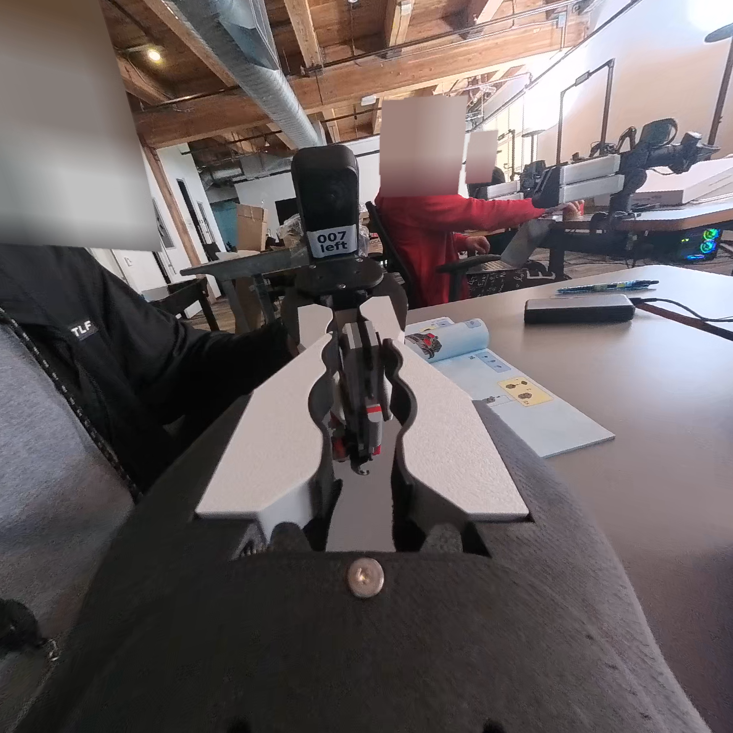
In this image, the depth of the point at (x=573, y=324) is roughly 43.8 cm.
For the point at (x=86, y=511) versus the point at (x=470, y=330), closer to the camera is the point at (x=86, y=511).
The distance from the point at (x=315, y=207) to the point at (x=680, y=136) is 537.7 cm.
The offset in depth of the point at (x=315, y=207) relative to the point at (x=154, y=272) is -447.9 cm.
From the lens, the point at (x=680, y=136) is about 343.5 cm away.
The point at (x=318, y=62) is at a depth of 427.2 cm.
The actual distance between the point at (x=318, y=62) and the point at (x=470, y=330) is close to 574.5 cm.
